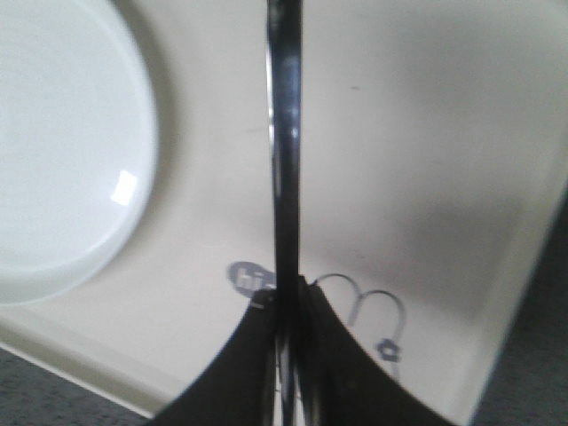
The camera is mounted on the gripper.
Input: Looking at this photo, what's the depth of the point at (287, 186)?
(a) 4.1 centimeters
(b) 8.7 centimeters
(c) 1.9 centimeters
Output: (b) 8.7 centimeters
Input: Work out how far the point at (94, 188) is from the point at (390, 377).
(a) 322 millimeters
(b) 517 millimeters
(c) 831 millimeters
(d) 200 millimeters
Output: (d) 200 millimeters
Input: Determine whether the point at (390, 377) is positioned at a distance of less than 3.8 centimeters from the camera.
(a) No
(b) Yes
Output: (a) No
